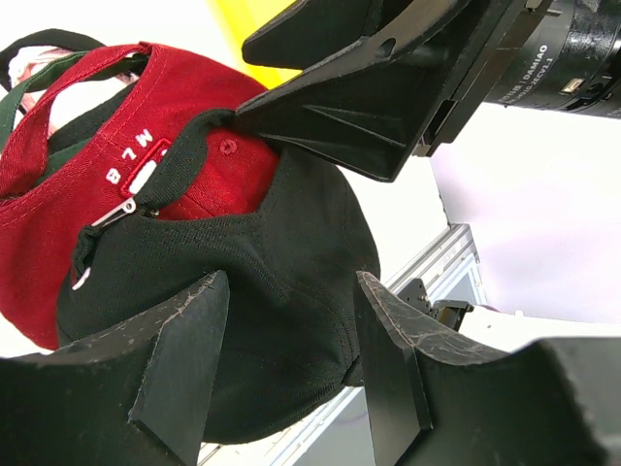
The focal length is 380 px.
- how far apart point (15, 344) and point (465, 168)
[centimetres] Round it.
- 71 centimetres
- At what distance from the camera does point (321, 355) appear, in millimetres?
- 166 millimetres
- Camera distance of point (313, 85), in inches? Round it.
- 6 inches
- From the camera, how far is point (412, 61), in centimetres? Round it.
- 13 centimetres
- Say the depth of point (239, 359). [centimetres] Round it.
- 16 centimetres
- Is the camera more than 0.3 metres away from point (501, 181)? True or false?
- true
